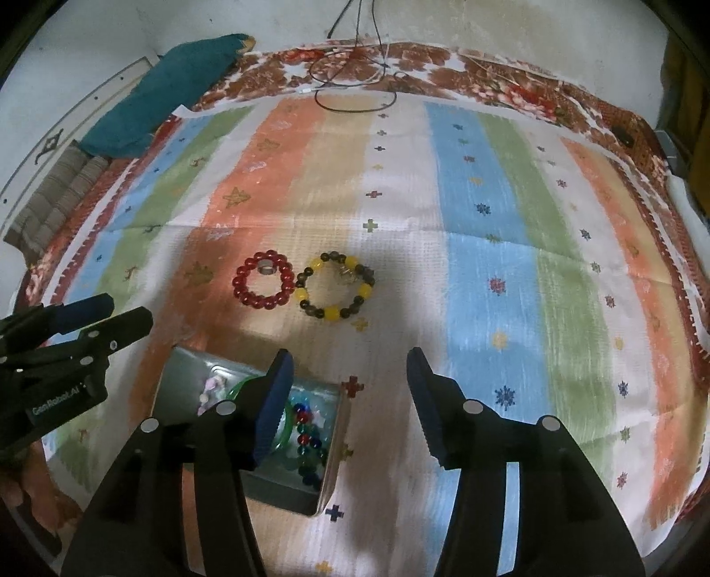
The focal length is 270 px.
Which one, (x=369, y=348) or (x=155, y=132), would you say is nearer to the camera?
(x=369, y=348)

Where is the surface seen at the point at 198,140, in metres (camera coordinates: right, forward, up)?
(-0.336, 0.455, 0.325)

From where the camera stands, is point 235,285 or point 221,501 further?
point 235,285

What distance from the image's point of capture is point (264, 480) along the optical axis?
18.0 cm

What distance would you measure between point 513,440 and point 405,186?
12.94 inches

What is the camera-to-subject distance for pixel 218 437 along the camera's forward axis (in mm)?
63

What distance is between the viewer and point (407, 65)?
55.2 cm

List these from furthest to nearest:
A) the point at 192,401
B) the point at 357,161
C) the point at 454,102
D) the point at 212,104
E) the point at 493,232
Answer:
the point at 212,104, the point at 454,102, the point at 357,161, the point at 493,232, the point at 192,401

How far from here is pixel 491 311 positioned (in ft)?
0.815

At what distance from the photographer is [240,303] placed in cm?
26.8

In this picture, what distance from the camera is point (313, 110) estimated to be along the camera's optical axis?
0.456m

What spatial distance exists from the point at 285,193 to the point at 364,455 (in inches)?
12.57

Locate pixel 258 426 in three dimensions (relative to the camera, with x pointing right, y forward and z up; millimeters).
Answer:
(-29, 72, -41)

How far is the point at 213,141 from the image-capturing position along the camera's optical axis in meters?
0.439

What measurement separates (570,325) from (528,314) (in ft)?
0.206

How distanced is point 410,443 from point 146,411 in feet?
0.854

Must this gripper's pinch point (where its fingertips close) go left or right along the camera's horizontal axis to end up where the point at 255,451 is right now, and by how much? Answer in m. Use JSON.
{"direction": "left", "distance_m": 0.029}

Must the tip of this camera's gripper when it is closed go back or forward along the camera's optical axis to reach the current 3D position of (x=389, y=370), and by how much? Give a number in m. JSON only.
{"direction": "forward", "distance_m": 0.100}

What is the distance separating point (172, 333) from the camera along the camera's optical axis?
244 millimetres

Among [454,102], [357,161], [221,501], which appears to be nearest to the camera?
[221,501]

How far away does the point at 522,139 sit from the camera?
41.6 centimetres

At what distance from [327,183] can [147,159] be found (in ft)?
1.607

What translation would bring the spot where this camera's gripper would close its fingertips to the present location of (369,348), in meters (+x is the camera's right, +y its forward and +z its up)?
(0.013, 0.112, -0.015)

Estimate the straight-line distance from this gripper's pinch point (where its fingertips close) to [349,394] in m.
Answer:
0.108

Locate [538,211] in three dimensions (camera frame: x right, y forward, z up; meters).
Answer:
(0.265, 0.315, 0.114)

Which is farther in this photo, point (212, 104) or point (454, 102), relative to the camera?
point (212, 104)

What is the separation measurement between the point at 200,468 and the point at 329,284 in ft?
0.757
